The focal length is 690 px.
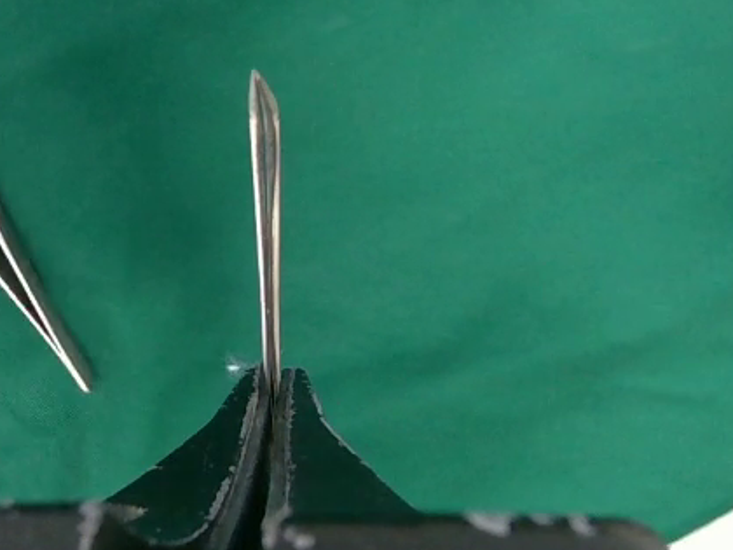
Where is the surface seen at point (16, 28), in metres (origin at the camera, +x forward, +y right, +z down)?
(0.140, -0.074, -0.052)

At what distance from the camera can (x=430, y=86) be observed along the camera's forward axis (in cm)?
18.2

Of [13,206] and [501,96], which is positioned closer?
[13,206]

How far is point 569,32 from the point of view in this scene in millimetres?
190

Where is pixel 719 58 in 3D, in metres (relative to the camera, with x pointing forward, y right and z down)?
(0.211, 0.103, -0.063)

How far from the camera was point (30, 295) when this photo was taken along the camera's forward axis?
16.6 cm

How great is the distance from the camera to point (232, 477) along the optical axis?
8.4cm

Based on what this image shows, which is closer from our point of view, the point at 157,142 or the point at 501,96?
the point at 157,142

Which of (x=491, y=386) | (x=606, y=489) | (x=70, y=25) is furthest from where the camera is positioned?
(x=606, y=489)

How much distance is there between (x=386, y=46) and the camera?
17.3 centimetres

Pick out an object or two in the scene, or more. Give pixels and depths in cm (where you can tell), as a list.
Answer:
- slim silver pointed instrument (264, 208)
- cloth (536, 137): 20.1 cm

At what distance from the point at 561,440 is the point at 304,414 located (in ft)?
0.595

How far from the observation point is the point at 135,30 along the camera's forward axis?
149 mm

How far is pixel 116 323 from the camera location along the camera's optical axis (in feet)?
0.586

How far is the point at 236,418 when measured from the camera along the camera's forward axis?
0.351ft

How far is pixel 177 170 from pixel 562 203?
11.6 cm

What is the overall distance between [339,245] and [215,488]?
4.64 inches

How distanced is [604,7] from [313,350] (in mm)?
123
